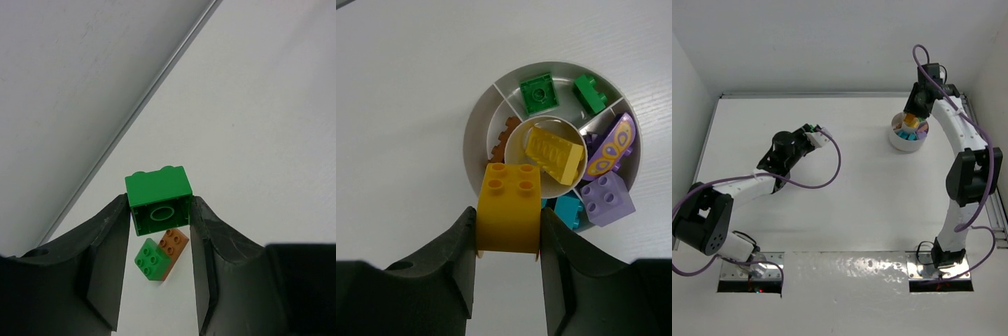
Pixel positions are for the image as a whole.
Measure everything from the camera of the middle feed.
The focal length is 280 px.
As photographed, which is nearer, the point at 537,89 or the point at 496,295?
the point at 537,89

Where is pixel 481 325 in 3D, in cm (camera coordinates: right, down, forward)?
(-3.1, 21.7, 37.7)

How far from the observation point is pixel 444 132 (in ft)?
1.116

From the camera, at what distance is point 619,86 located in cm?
28.7

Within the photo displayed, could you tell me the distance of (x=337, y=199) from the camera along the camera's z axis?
1.293ft

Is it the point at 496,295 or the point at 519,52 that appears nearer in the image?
the point at 519,52

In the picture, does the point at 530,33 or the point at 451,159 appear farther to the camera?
the point at 451,159

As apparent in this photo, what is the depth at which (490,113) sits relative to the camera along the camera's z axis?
0.898 ft

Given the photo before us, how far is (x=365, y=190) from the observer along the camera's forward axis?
1.249ft

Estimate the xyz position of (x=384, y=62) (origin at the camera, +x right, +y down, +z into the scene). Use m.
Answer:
(-0.148, -0.131, 0.342)

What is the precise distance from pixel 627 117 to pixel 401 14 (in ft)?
0.935

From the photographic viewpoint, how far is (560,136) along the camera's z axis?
0.716 ft

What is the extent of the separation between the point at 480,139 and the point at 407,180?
0.143 m

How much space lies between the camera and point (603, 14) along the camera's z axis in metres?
0.279

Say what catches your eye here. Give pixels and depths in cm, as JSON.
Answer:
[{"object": "orange-yellow brick", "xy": [509, 199], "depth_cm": 14.2}, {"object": "yellow brick", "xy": [554, 155], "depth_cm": 22.3}, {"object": "white dish", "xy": [472, 137], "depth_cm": 25.4}]

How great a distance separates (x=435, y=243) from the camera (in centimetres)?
9.3

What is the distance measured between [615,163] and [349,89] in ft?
1.105

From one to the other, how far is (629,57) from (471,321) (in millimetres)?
383
